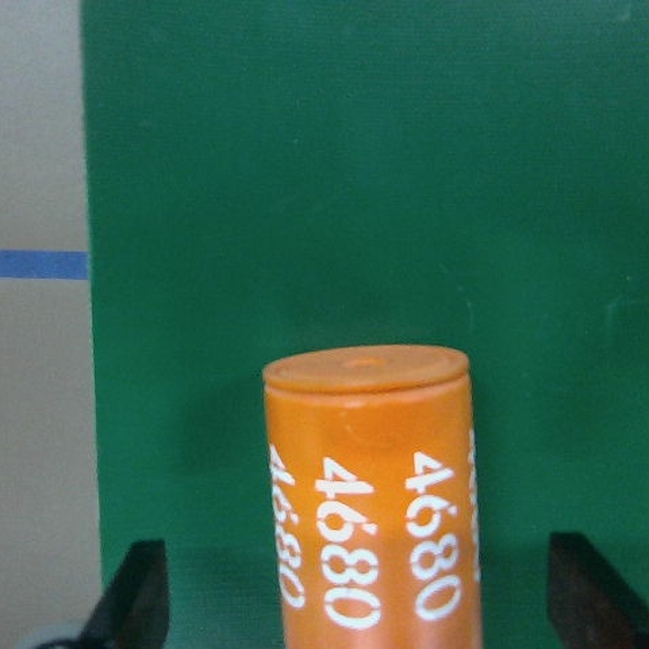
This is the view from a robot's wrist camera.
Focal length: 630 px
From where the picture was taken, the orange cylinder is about 4.9 in away.
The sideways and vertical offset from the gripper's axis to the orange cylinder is 0.0 in right and 1.4 in up.
